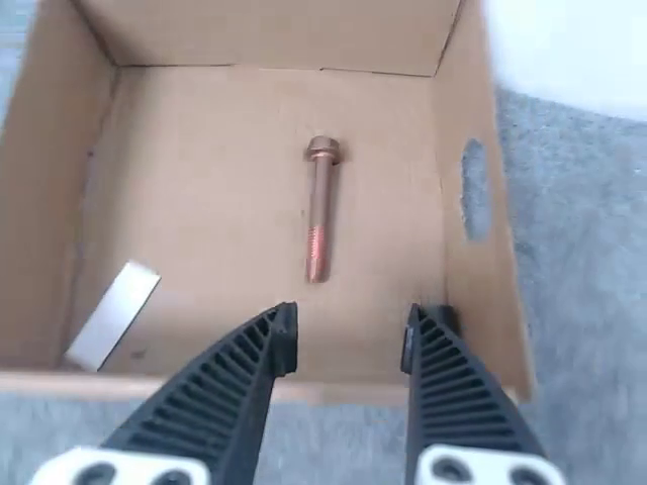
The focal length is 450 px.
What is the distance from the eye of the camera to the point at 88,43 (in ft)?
0.757

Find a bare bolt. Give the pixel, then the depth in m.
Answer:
[320, 208], 0.219 m

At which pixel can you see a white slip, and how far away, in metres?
[114, 314], 0.210 metres

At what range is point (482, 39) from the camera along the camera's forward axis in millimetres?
193

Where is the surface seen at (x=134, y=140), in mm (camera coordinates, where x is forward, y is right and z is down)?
(236, -102, -53)

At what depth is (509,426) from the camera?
0.085m

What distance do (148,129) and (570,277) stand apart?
0.748ft

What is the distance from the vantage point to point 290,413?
20.2 cm

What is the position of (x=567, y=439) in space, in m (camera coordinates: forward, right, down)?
(0.204, 0.105, 0.088)

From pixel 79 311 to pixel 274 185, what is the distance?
10.8cm

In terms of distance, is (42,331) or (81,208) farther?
(81,208)

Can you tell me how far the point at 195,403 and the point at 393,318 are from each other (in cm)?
13.8

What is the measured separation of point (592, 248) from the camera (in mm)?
233

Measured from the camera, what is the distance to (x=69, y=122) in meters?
0.222

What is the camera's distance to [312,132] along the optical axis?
0.243 m

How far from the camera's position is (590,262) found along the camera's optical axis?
0.757ft

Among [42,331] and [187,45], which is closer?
[42,331]

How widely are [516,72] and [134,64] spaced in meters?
0.213

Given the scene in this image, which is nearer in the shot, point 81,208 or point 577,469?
point 577,469
